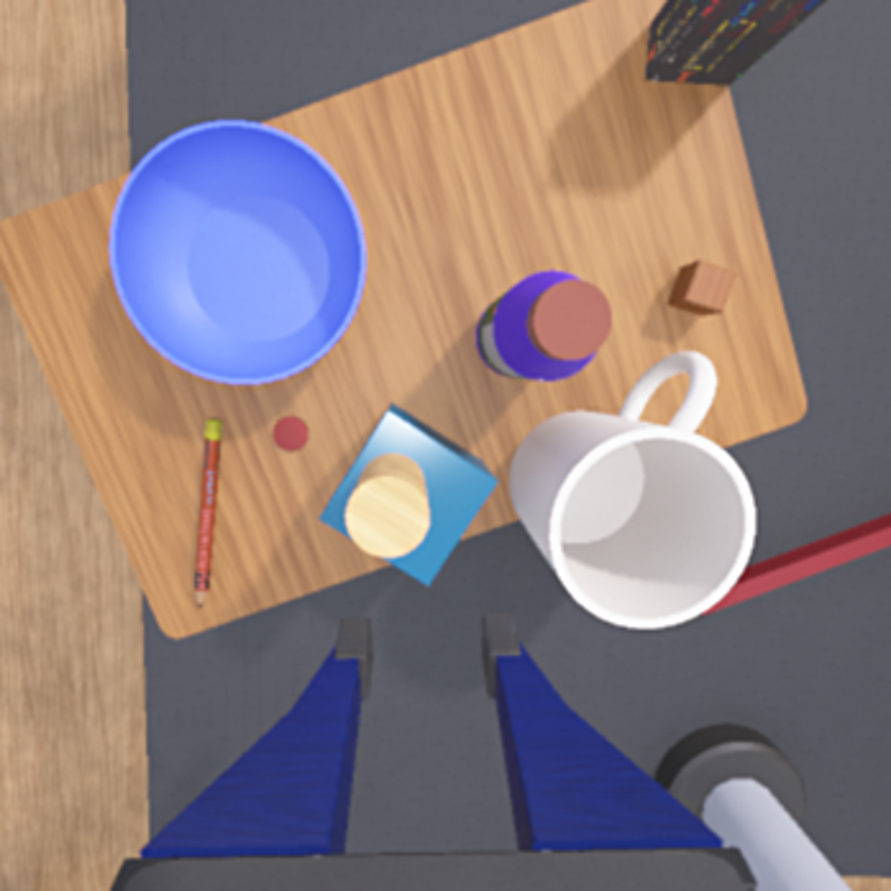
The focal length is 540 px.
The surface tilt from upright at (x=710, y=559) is 0 deg.
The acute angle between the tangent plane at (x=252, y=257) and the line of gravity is 90 deg.
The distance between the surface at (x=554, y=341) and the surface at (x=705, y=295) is 14 centimetres.
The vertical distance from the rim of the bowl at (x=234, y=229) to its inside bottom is 3 centimetres.
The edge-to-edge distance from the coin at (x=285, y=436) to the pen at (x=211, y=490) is 3 centimetres.
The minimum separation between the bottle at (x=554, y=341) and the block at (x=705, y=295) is 6 centimetres.
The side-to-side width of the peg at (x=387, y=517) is 3 centimetres.
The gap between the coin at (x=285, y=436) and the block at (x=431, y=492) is 3 centimetres.
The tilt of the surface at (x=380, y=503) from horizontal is 0 deg.
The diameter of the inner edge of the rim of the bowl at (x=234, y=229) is 12 centimetres.
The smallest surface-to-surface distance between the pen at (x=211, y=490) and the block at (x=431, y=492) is 7 centimetres.
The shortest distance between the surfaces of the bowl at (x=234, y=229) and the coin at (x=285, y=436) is 3 centimetres.
